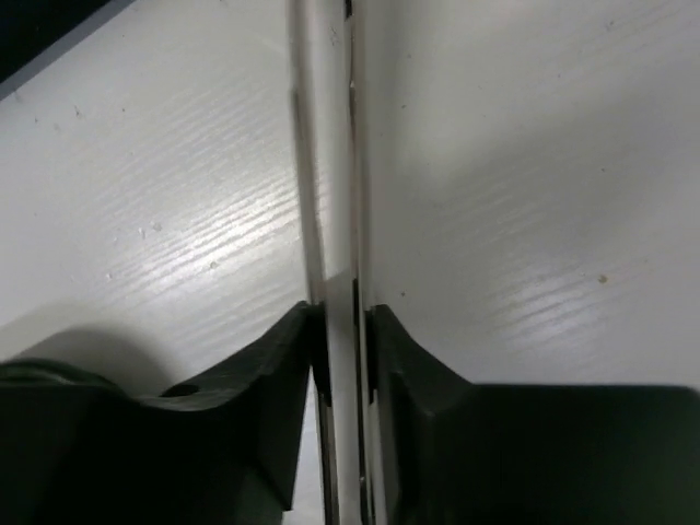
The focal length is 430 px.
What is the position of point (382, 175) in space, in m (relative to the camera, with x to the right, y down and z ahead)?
(0.007, -0.028, 0.143)

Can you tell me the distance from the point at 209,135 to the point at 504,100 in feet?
0.320

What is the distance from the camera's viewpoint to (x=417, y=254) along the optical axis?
0.148 meters

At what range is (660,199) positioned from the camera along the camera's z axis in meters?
0.136

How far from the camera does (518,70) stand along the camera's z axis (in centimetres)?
13.2

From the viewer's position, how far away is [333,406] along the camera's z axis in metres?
0.164

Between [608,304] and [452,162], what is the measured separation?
0.073m

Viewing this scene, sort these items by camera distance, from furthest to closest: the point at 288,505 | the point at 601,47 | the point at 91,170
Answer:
the point at 91,170 > the point at 601,47 > the point at 288,505

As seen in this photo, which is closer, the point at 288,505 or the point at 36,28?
the point at 288,505

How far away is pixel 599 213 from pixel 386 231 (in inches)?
2.75

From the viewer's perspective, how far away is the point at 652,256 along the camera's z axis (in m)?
0.141

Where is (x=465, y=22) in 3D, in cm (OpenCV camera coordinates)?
(3.2, -7.2, 13.0)

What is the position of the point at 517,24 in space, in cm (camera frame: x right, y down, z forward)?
(4.8, -7.1, 12.9)

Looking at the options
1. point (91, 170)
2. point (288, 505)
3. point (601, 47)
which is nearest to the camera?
point (288, 505)

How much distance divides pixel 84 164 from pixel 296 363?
0.112 m

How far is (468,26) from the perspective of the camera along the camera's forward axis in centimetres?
13.0

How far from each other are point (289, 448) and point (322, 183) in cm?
8.6

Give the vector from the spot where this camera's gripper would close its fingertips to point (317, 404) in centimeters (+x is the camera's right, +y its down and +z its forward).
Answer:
(-1.0, 3.6, 1.4)

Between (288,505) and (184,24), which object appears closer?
(288,505)

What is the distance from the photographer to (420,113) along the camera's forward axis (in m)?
0.137

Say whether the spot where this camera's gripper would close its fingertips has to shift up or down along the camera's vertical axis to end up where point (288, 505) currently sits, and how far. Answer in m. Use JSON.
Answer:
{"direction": "down", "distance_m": 0.035}

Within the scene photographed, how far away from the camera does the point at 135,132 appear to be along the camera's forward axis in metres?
0.147

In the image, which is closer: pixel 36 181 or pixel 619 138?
pixel 619 138

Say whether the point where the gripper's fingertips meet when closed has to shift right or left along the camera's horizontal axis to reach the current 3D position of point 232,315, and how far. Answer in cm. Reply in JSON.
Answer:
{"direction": "left", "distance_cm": 4.1}

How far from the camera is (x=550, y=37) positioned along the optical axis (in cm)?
12.9

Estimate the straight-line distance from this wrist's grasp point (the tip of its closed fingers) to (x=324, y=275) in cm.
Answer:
1.5

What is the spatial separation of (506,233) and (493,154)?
0.026 meters
